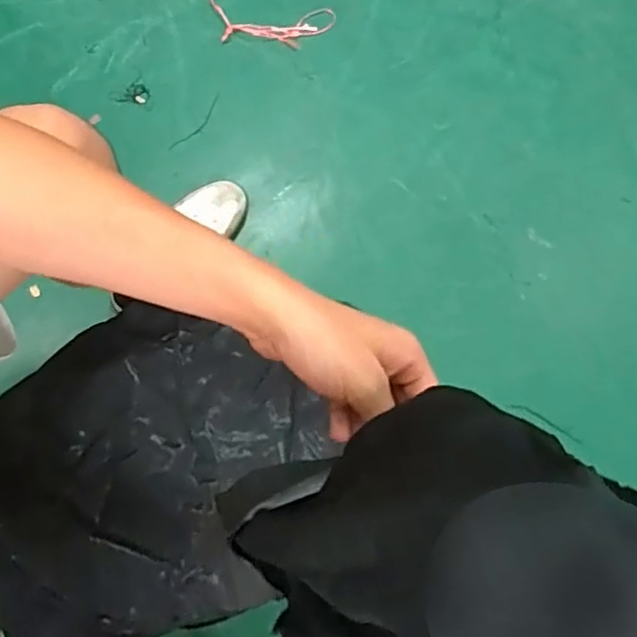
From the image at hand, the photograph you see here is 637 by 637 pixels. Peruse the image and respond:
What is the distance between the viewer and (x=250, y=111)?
0.995 m

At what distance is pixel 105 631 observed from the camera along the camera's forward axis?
60.0 centimetres

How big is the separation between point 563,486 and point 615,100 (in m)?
1.028

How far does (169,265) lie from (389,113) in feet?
2.551

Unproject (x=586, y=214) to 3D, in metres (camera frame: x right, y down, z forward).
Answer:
(0.423, -0.182, 1.055)

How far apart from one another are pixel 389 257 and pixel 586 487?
0.718 metres

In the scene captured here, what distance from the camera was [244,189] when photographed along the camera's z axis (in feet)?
3.109

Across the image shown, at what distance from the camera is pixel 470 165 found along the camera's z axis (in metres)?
1.037

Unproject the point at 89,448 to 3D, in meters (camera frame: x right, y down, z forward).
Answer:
(-0.233, 0.126, 0.614)

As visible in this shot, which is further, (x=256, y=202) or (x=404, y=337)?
(x=256, y=202)

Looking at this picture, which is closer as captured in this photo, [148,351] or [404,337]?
[404,337]

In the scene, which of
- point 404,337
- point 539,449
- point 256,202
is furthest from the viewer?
point 256,202

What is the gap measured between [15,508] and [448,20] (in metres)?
1.022

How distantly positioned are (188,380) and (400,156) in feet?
1.881

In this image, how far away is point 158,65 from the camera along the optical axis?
98.6 centimetres

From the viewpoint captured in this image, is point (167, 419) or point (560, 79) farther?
point (560, 79)

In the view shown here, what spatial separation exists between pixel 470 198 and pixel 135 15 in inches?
26.68

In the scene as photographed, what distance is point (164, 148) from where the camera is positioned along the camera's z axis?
0.954 m

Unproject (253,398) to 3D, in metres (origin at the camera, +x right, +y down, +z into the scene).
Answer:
(-0.073, 0.076, 0.648)

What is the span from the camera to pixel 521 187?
1.047 meters

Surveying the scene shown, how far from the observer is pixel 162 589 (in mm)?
603

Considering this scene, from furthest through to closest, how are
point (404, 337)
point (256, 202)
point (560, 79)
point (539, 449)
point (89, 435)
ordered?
point (560, 79)
point (256, 202)
point (89, 435)
point (404, 337)
point (539, 449)

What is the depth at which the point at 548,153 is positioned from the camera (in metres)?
1.065
